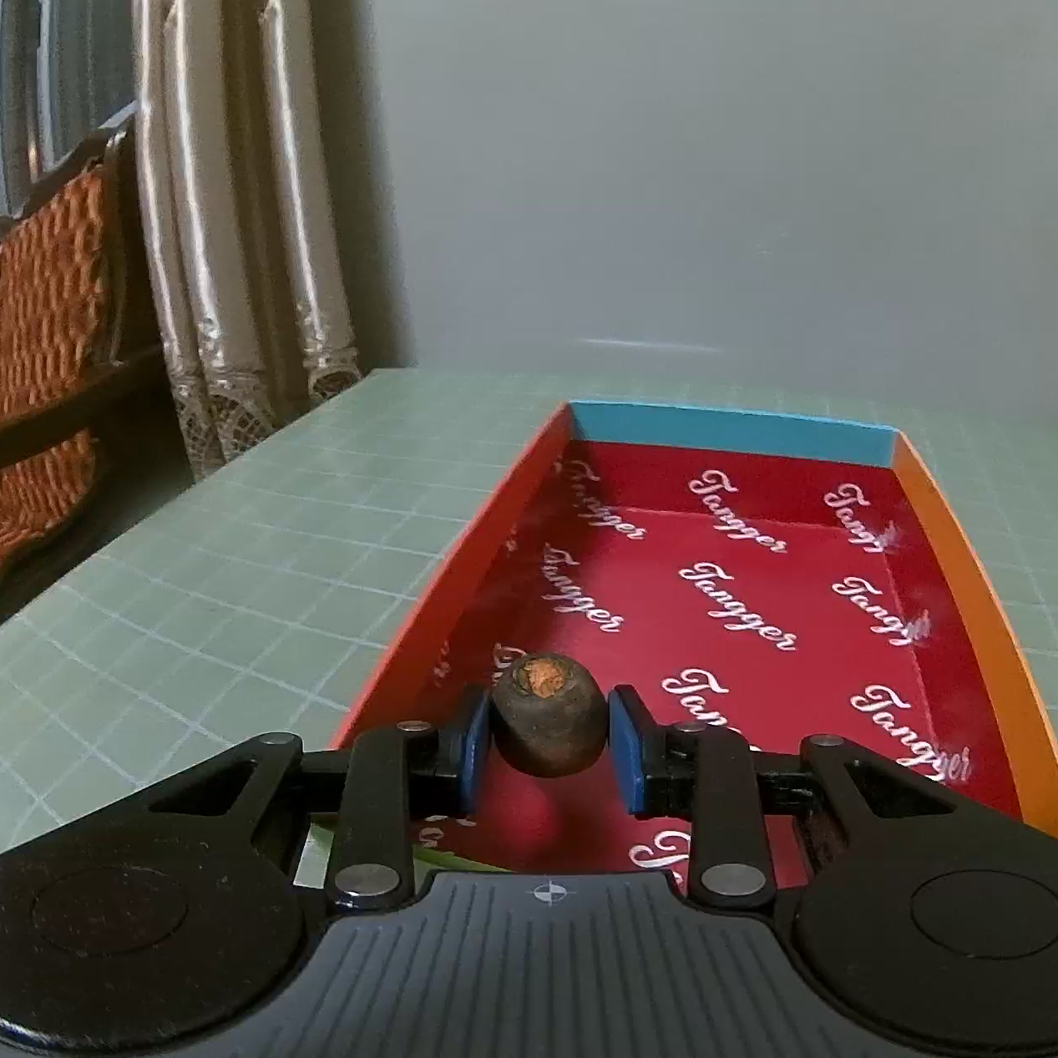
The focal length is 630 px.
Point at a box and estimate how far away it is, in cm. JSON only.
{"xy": [961, 574], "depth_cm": 17.9}
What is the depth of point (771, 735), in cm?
19.7
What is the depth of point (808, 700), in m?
0.21
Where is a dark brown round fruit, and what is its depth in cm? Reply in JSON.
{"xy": [548, 714], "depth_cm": 12.7}
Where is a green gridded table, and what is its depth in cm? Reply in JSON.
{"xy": [235, 574], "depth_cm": 30.5}
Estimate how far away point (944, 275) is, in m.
0.42
